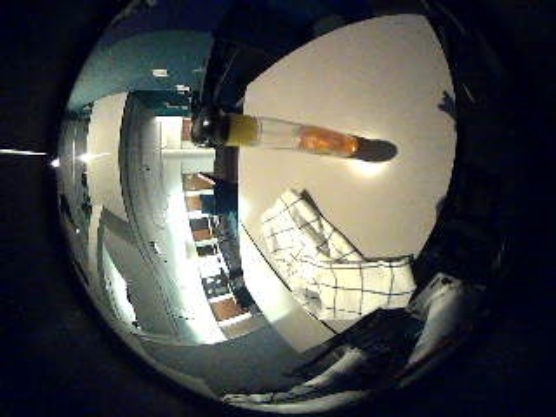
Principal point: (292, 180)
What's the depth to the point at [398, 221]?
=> roughly 15.9 cm
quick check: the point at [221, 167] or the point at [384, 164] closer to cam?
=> the point at [384, 164]
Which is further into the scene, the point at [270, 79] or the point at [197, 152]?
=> the point at [197, 152]
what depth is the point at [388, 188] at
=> roughly 17.3 cm
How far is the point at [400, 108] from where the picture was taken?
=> roughly 14.7 cm
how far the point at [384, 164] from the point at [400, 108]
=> roughly 9.0 cm
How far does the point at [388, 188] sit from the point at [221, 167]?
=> roughly 578.2 cm
